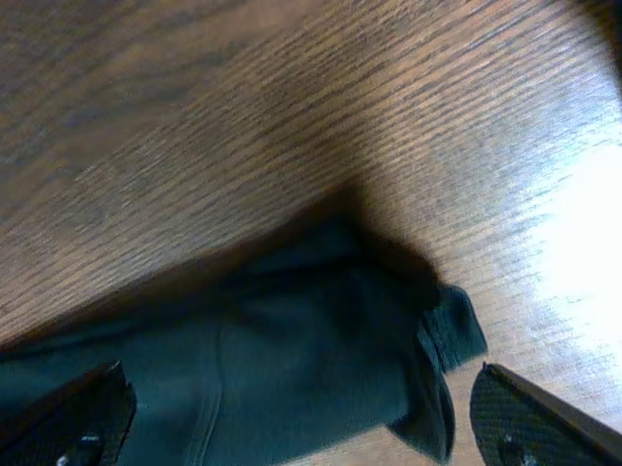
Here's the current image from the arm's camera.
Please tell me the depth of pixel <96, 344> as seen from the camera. 14.9 centimetres
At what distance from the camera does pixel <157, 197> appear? 12.4 centimetres
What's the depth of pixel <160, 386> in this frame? 14.9 centimetres
